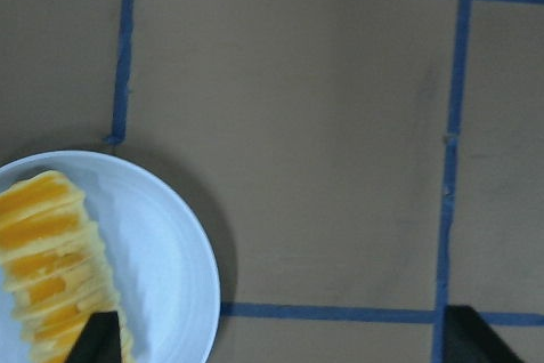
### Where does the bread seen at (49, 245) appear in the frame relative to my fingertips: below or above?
above

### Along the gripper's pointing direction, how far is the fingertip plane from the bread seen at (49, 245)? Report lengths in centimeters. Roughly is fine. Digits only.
17

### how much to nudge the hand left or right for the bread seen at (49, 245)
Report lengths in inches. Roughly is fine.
left by 5

